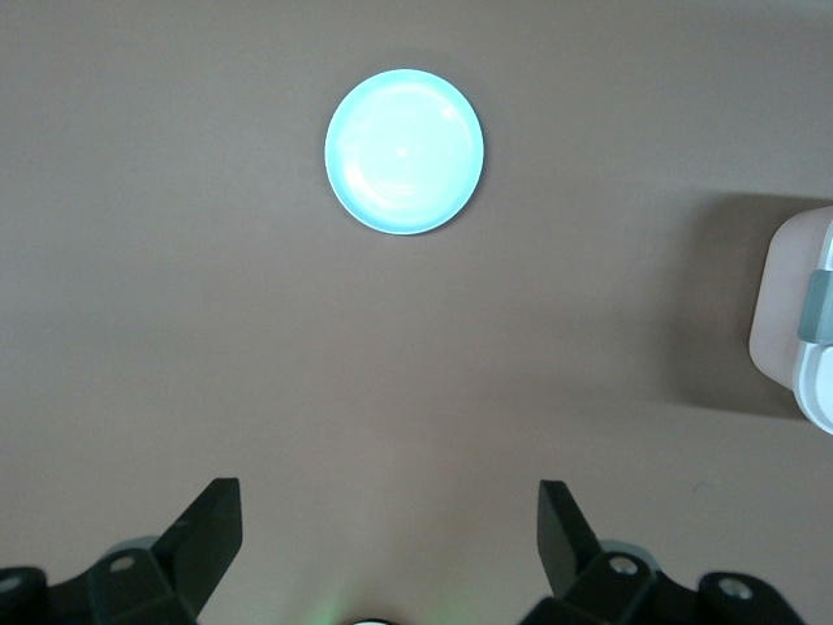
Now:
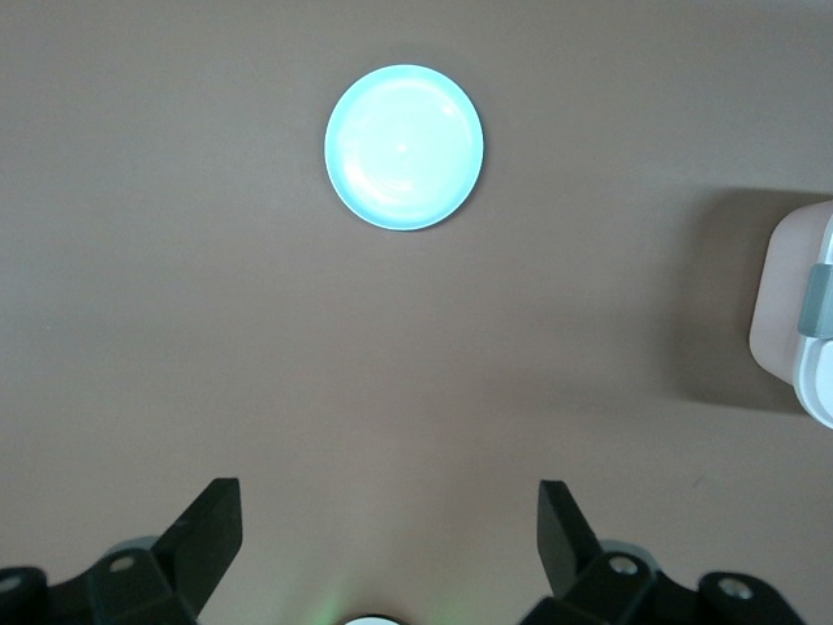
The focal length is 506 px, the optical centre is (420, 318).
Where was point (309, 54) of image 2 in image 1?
[309, 58]
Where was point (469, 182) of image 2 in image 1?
[469, 187]
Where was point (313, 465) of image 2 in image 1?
[312, 469]
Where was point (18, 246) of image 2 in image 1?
[18, 250]
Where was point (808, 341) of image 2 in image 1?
[808, 347]
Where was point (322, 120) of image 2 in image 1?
[322, 124]
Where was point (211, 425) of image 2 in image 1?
[210, 428]
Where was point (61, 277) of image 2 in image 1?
[61, 281]
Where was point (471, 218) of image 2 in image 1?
[471, 222]
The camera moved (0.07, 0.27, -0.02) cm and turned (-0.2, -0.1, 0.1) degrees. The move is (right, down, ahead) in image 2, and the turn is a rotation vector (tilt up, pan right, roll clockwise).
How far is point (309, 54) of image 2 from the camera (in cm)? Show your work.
In image 1: (309, 58)
Lens distortion: small
Corrected for the turn = (309, 58) rotated by (0.2, 0.1, -0.1) degrees = (309, 56)
Parallax in y = 56 - 54 = 2 px, too small to triangulate
Depth ≈ 59.0 cm
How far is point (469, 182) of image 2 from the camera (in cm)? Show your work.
In image 1: (469, 187)
Lens distortion: small
Corrected for the turn = (469, 187) rotated by (0.2, 0.1, -0.1) degrees = (470, 185)
Parallax in y = 185 - 182 = 3 px, too small to triangulate
Depth ≈ 58.4 cm
